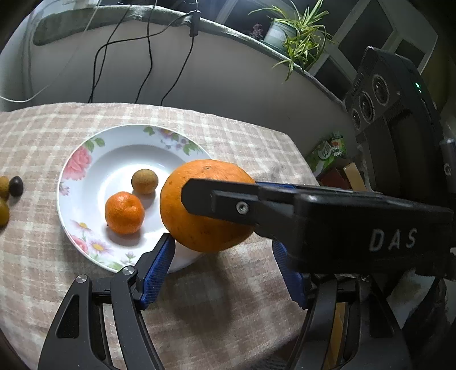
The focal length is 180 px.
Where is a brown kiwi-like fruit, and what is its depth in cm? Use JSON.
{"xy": [144, 181], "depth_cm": 15.5}
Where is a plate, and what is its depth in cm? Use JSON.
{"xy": [85, 159], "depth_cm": 14.1}
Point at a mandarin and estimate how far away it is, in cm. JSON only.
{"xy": [124, 212], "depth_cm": 12.2}
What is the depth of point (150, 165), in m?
0.195
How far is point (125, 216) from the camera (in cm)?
12.2
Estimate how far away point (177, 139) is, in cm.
21.0
